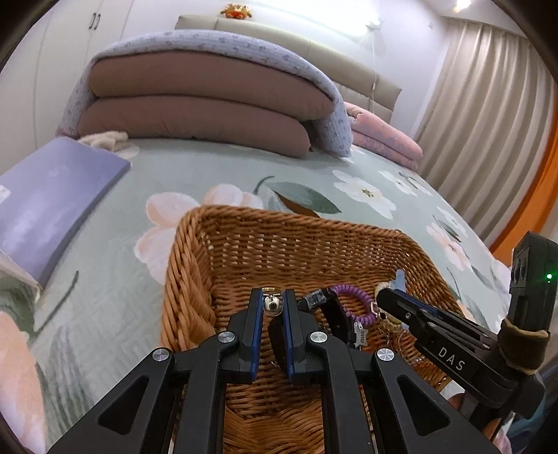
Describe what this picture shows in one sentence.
A black gripper reaches over a brown woven basket holding a few small items, on a bed with a floral sheet, with pillows and folded bedding near the headboard and curtains to the right.
Work out how far the point at pixel <271, 305> is from the spot at pixel <126, 218>. Reply in plain English.
The distance is about 21.3 cm.
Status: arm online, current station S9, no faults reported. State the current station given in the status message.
S9
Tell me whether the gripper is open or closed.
It looks closed or nearly closed.
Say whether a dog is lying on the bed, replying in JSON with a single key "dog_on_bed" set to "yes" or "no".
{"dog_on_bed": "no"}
